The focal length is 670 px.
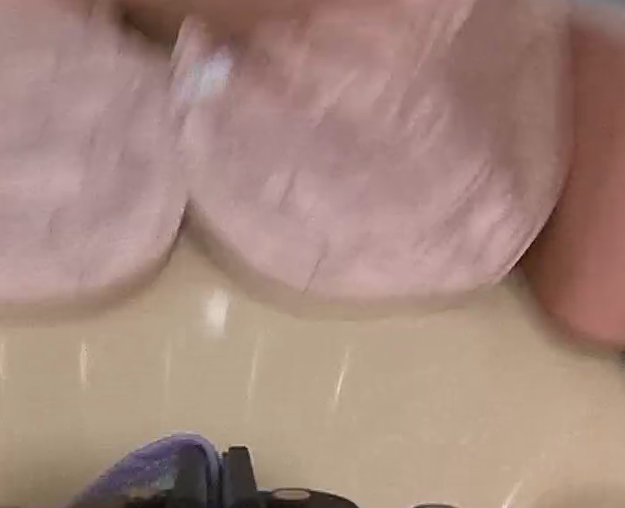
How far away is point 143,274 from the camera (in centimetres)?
27.1

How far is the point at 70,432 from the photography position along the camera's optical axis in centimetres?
21.0

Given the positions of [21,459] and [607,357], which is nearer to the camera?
[21,459]

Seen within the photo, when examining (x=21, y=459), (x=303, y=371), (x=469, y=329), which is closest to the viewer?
(x=21, y=459)

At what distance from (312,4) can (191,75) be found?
14.2 centimetres

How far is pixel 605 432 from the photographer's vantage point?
0.251 meters

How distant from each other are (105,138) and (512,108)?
23.4 centimetres

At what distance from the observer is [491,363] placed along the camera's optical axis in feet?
0.910

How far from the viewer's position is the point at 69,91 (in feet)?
1.489

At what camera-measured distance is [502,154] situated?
33.5 centimetres

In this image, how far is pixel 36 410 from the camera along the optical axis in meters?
0.215

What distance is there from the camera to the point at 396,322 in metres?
0.292

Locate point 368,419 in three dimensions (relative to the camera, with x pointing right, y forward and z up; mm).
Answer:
(22, 240, -60)

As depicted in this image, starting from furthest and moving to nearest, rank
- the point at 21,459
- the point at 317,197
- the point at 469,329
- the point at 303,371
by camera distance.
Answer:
1. the point at 317,197
2. the point at 469,329
3. the point at 303,371
4. the point at 21,459

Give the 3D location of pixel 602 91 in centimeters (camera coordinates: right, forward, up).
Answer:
(12.9, 27.0, 7.2)

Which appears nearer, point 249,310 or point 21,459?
point 21,459

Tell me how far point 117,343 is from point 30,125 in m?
0.215

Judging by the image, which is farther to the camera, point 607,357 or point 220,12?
point 220,12

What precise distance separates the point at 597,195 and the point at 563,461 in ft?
0.384

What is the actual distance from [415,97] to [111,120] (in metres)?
0.198

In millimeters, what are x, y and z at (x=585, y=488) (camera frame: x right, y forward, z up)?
(105, 224, -84)

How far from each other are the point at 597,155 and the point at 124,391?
221mm

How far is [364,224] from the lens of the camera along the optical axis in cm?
34.2
